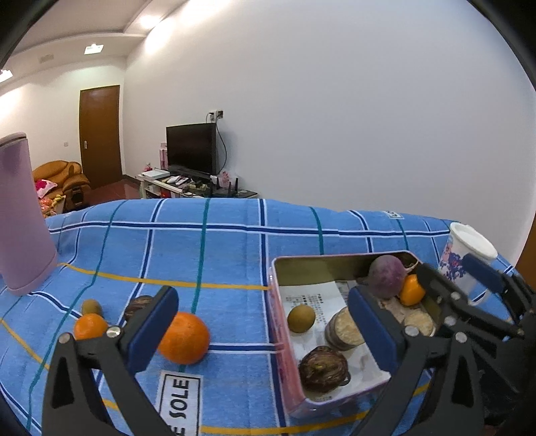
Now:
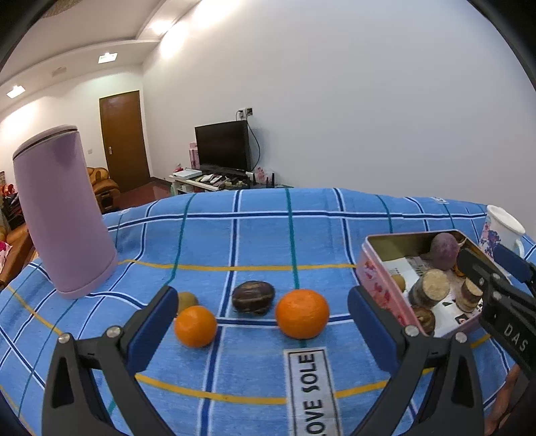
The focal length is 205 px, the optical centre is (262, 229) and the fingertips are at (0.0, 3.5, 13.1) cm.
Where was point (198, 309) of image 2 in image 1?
[95, 316]
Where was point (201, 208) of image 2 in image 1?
[125, 216]
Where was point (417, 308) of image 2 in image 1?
[323, 351]
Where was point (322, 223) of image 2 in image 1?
[237, 238]
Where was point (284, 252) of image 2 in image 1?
[193, 267]
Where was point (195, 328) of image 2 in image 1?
[88, 334]
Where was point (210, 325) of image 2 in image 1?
[100, 333]
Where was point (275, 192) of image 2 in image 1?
[195, 202]
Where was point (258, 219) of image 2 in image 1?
[172, 231]
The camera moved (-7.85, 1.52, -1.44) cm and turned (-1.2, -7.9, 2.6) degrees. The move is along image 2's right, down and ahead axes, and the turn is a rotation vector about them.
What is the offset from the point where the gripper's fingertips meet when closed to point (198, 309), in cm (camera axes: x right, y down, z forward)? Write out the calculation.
In image 1: (95, 316)
Lens distortion: too large to triangulate
Estimated depth ≈ 16.4 cm
Right of the camera ≈ -5.6 cm
Down from the camera ≈ 7.0 cm
From the fingertips = (right, down, depth) − fingertips = (-5.6, 7.0, 16.4) − (0.0, 3.5, 13.1) = (-5.6, 3.5, 3.3) cm
Would the fingertips close on that exact spot? no
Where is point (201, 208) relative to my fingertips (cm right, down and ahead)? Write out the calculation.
In image 1: (125, 216)
Lens distortion: too large to triangulate
Estimated depth ≈ 29.7 cm
Right of the camera ≈ -9.2 cm
Down from the camera ≈ -3.1 cm
From the fingertips = (right, down, depth) − fingertips = (-9.2, -3.1, 29.7) − (0.0, 3.5, 13.1) = (-9.2, -6.6, 16.6) cm
Would the fingertips close on that exact spot? no
